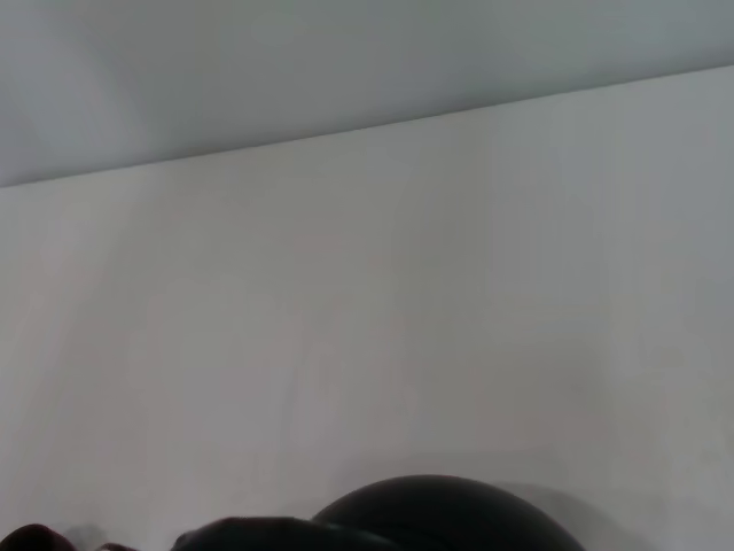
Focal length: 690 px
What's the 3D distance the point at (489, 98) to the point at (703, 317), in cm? 22.8 centimetres
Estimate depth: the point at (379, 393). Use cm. 36.9 centimetres
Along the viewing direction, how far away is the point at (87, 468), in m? 0.420 metres
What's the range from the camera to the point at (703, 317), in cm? 32.4 centimetres
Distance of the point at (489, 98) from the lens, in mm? 486 millimetres
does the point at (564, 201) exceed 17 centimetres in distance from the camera yes
